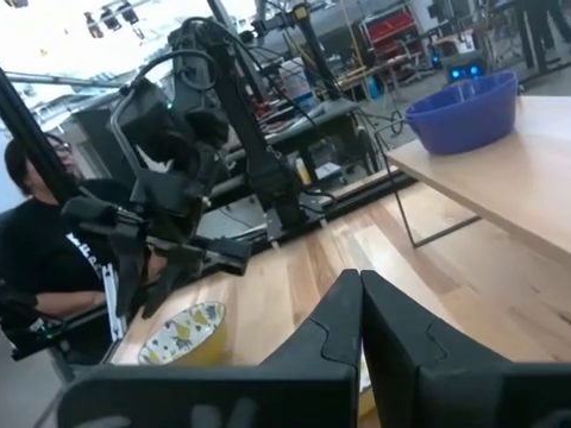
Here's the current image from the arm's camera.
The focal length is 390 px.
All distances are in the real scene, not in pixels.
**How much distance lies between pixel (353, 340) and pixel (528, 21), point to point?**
Roughly 499.6 centimetres in a straight line.

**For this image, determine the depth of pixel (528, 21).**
383.6 centimetres or so.

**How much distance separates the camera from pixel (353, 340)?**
The camera is 6.5 centimetres from pixel (353, 340).

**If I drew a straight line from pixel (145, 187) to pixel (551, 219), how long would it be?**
Somewhere around 33.4 centimetres.

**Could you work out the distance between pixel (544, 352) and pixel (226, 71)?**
~59.5 centimetres

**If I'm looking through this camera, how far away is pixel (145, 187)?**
Somewhere near 38.0 centimetres.

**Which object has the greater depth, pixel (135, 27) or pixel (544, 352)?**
It's pixel (135, 27).

